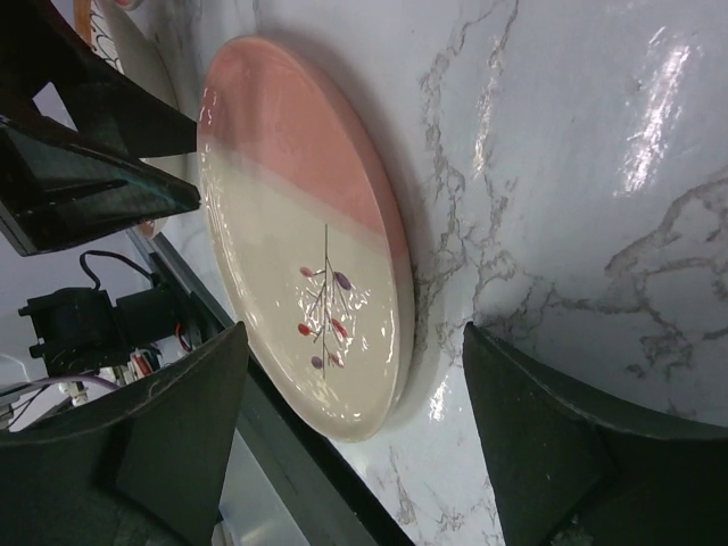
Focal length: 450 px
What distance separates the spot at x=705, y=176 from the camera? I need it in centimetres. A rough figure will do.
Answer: 9cm
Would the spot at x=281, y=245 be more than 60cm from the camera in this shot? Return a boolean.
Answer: false
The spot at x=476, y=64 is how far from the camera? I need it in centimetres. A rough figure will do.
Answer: 12cm
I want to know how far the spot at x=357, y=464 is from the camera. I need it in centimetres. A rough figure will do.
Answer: 26cm
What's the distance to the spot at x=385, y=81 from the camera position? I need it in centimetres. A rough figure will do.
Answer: 15cm
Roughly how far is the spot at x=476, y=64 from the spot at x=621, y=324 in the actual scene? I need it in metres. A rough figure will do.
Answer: 0.08m
